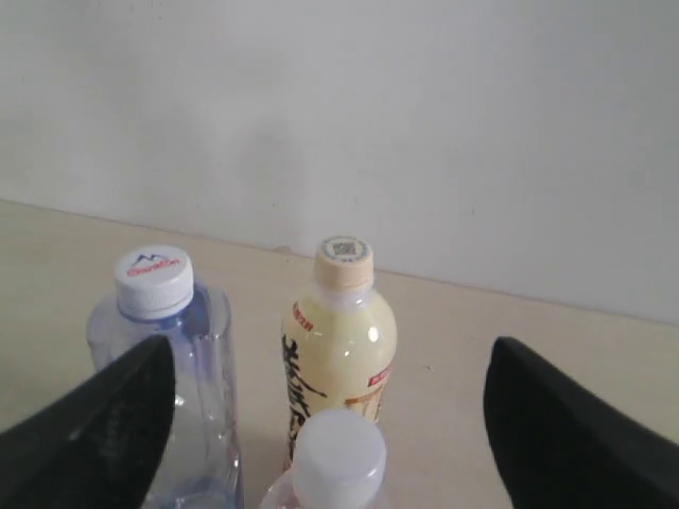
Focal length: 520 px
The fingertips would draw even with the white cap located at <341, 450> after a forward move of 4 cm.
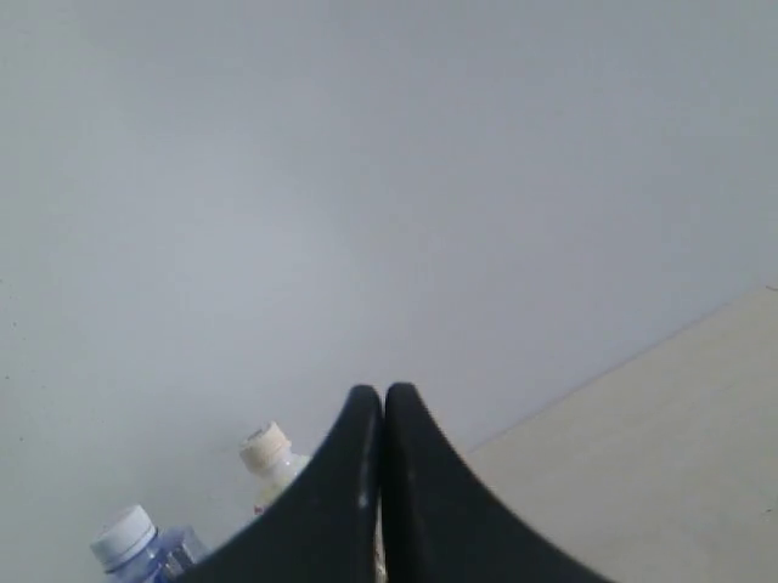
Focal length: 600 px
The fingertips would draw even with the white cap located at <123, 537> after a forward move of 16 cm.
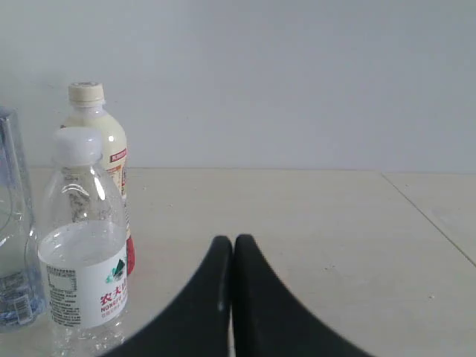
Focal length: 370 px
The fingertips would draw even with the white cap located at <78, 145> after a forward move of 14 cm.
